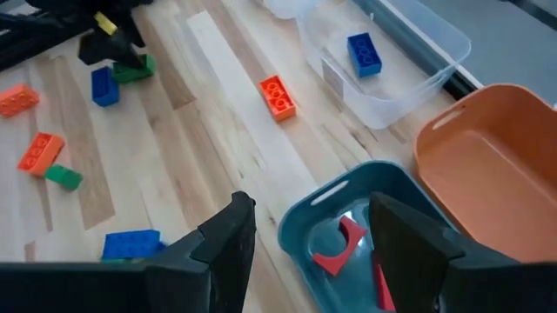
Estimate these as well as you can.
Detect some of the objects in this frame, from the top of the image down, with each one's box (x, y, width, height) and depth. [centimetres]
clear plastic container: [297, 0, 174, 129]; 40.5 cm
blue toy brick: [347, 33, 35, 45]; 41.0 cm
blue toy brick: [91, 66, 29, 41]; 45.9 cm
orange toy brick: [259, 75, 37, 47]; 39.8 cm
orange toy brick: [0, 83, 39, 34]; 47.9 cm
orange plastic bin: [414, 84, 143, 179]; 34.7 cm
orange toy brick: [17, 132, 47, 44]; 42.7 cm
teal plastic bin: [278, 161, 176, 152]; 33.7 cm
red plastic piece: [312, 216, 54, 60]; 31.1 cm
blue toy brick: [101, 230, 60, 30]; 35.0 cm

